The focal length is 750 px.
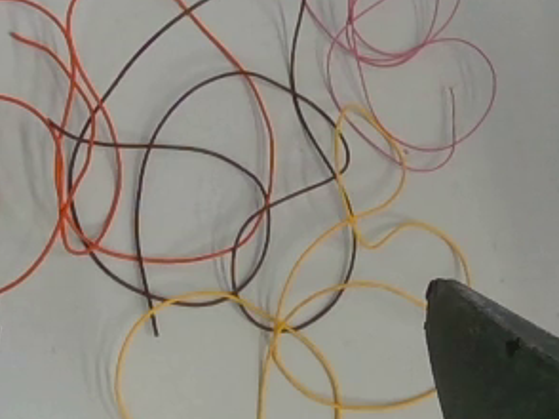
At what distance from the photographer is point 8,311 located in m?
0.32

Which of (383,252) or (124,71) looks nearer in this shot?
(124,71)

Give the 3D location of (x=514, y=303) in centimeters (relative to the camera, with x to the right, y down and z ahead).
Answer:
(13.9, 5.6, 45.5)

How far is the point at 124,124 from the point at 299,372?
15.2 cm

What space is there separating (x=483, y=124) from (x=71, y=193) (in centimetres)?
26.0

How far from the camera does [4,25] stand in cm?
33.5

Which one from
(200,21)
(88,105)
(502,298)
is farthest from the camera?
(502,298)

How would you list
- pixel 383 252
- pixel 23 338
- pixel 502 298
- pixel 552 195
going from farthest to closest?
pixel 552 195
pixel 502 298
pixel 383 252
pixel 23 338

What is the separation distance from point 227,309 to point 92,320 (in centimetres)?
6.8

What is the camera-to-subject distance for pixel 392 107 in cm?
43.5

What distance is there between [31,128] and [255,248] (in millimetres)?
125

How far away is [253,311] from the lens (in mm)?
373

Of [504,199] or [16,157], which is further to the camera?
[504,199]

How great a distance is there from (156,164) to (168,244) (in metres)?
0.04

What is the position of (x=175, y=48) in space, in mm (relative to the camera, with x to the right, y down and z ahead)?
(-53, -82, 375)

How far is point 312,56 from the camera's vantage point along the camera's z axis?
0.41m

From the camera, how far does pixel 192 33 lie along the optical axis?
38.1 cm

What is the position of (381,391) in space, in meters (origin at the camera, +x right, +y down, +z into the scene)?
(0.053, 0.096, 0.401)

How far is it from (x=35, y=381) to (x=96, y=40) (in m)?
0.16

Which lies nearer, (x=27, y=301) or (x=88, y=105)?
(x=27, y=301)

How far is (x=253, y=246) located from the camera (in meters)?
0.38

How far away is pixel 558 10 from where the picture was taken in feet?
1.69

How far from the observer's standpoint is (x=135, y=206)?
351 mm
